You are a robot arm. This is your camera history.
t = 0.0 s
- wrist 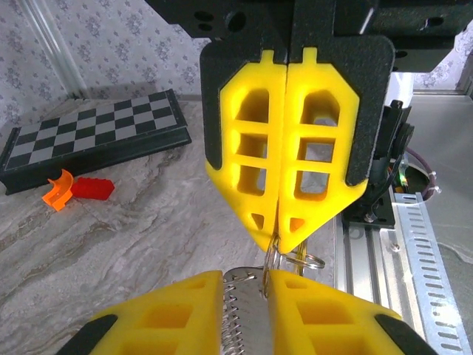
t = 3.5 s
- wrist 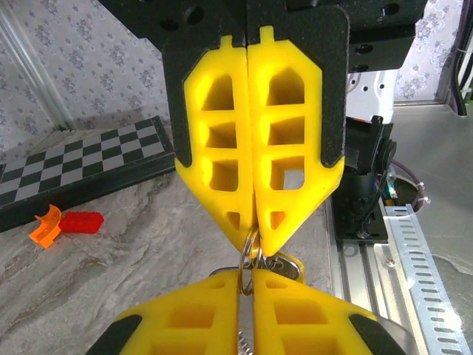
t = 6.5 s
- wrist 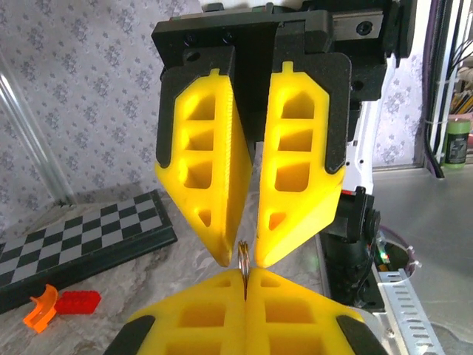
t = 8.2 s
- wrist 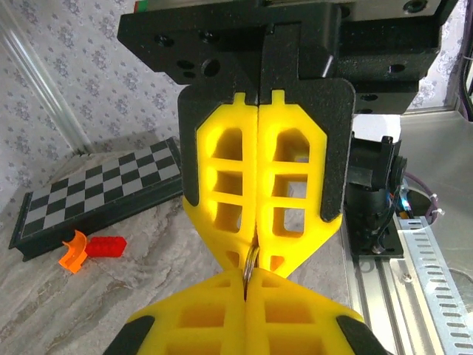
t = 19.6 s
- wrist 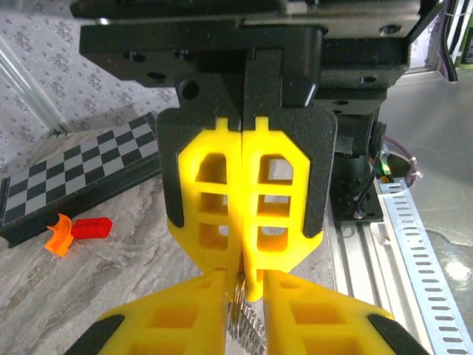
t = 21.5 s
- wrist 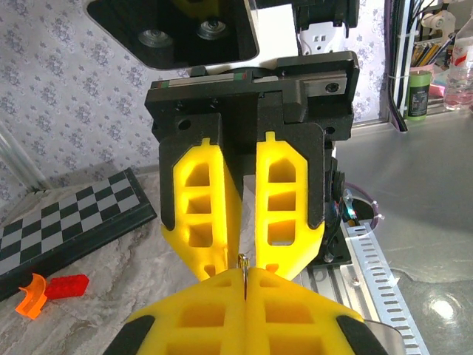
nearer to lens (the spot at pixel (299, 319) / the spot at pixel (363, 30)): the spot at pixel (299, 319)
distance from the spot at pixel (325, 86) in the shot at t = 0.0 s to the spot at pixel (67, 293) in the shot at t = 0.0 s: 42.5 cm
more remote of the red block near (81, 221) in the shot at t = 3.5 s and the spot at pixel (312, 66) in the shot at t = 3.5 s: the red block near (81, 221) in the shot at t = 3.5 s
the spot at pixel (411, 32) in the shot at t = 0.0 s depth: 9.7 cm
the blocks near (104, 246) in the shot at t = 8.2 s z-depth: 51.0 cm
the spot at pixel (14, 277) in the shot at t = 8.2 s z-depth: 51.8 cm
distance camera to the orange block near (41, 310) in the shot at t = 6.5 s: 47.6 cm
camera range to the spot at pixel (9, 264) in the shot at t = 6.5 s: 55.8 cm
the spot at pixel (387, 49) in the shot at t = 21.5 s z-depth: 63.2 cm
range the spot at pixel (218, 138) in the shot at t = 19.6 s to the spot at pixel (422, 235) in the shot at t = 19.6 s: 41.2 cm
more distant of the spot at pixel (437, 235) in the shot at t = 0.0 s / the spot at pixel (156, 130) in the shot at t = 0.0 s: the spot at pixel (156, 130) in the shot at t = 0.0 s
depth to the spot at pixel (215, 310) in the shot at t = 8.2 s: 7.2 cm
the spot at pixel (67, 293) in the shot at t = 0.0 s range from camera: 37.4 cm
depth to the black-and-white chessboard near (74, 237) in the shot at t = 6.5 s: 60.5 cm
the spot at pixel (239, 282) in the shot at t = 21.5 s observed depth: 8.0 cm
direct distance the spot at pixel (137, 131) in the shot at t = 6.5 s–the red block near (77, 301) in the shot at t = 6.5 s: 44.1 cm
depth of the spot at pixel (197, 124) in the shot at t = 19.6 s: 8.4 cm
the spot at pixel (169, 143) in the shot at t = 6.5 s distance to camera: 10.2 cm
